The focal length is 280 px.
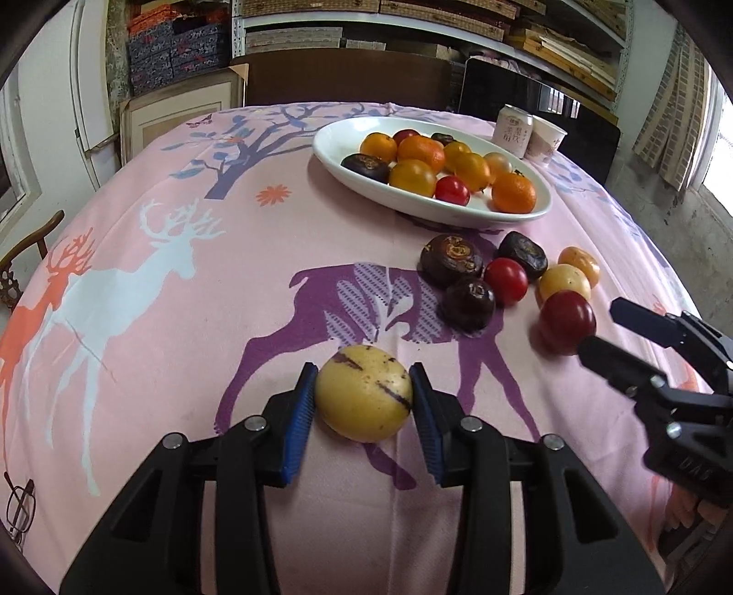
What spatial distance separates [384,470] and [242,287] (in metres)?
0.128

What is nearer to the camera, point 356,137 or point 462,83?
point 356,137

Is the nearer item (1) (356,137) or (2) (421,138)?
(2) (421,138)

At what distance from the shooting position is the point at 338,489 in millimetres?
98

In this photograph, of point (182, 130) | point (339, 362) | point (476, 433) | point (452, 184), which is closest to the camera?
point (476, 433)

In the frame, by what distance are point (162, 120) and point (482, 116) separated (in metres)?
2.733

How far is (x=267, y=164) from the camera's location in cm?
26.9

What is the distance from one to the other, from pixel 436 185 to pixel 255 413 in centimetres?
20.2

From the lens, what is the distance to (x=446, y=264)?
163 mm

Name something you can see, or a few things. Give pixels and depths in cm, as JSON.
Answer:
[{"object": "dark red fruit", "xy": [567, 321], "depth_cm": 12.9}, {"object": "white oval dish", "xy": [347, 136], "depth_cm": 28.9}, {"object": "drink can", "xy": [512, 129], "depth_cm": 35.0}, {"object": "paper cup", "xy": [545, 139], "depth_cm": 34.7}, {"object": "pink deer-print cloth", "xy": [183, 330], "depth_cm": 13.7}]

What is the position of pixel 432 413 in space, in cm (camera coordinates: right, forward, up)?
(2.3, 8.3, -3.6)

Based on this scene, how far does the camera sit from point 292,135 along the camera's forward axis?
0.327m

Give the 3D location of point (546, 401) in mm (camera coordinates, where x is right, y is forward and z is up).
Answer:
(105, 128, -57)

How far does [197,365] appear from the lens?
0.125m

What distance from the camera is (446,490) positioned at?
99mm

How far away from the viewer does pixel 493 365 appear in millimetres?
142

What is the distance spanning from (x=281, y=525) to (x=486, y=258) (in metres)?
0.212

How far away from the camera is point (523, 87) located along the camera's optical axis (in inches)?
64.55
